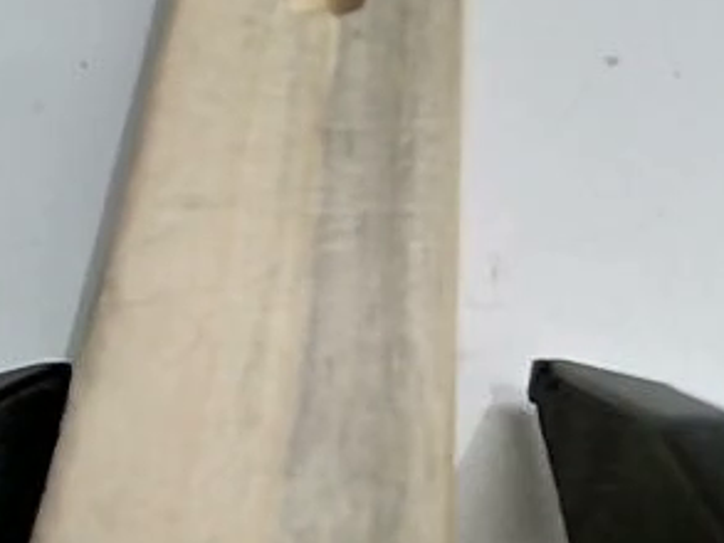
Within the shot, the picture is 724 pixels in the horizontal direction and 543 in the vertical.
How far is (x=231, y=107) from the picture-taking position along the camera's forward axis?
0.336 feet

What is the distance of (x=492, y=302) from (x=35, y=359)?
69 mm

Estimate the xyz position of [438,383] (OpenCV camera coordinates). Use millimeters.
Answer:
(9, 13, 87)

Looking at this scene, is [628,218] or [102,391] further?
[628,218]

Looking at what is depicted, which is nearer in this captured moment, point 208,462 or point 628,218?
point 208,462

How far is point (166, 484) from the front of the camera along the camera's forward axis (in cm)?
7.5

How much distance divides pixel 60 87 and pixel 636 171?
0.098 m

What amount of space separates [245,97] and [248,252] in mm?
25

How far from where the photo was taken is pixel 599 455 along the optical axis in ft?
0.272

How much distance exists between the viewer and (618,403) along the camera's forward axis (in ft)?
0.264

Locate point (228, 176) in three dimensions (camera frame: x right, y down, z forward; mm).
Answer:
(-17, -12, 97)

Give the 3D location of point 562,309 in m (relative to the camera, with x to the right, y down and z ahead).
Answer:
(0.030, 0.006, 0.114)

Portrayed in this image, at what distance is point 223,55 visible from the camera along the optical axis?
0.351 feet

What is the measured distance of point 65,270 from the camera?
0.114 metres

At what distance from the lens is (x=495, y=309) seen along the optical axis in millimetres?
114

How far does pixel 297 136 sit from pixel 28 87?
0.190 ft

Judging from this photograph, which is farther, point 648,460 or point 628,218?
point 628,218

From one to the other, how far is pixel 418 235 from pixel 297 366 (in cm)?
2.4

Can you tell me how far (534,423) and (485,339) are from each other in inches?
0.56

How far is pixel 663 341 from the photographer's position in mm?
113

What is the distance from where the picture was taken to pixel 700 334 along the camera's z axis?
11.4 centimetres
